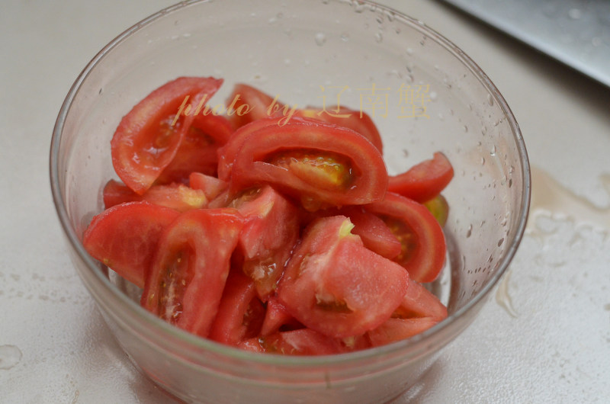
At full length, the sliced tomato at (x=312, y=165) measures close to 57 mm.
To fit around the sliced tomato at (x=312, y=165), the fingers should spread 32 mm.
